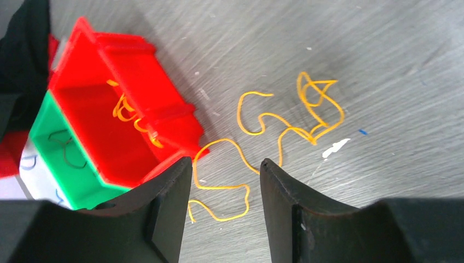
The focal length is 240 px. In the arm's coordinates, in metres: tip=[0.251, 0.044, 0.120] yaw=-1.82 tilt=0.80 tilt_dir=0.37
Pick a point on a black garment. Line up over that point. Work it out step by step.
Black garment: at (24, 41)
Where the gripper would land: (280, 129)
Offset right in the picture ≈ -0.429 m
Offset up in the picture ≈ 0.107 m
Picture right, in the arm's axes = (cos(yaw), sin(yaw)) = (cos(-1.82), sin(-1.82)) = (-0.247, -0.969)
Picture up, in the arm's axes = (-sin(yaw), cos(yaw)) = (0.969, -0.247)
Move = offset right * picture right + offset up * picture up = -0.429 * (-0.247, -0.969) + 0.107 * (0.969, -0.247) = (0.210, 0.389) m
Target = tip + move = (0.251, 0.044) + (0.210, 0.389) = (0.461, 0.433) m
Distance to move = sqrt(0.210^2 + 0.389^2) = 0.442 m
Lined up before the move (within 0.02 m)? 0.442 >= 0.02, so no
